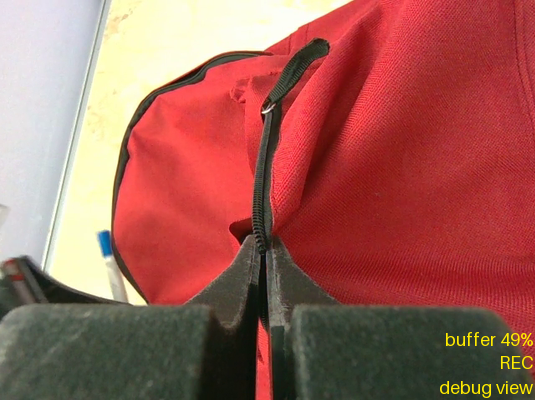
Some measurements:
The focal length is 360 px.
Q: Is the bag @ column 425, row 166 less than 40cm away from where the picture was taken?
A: Yes
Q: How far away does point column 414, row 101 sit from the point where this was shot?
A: 18cm
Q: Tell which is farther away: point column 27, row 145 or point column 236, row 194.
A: Point column 27, row 145
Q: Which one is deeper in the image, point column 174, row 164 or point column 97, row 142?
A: Point column 97, row 142
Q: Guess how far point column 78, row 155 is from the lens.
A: 61cm
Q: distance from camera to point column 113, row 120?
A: 57cm
